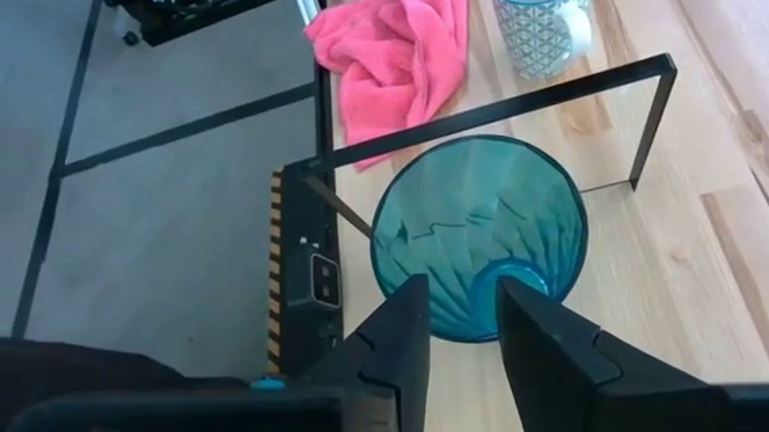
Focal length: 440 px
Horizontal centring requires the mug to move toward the left.
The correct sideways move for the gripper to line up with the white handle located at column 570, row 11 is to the right.
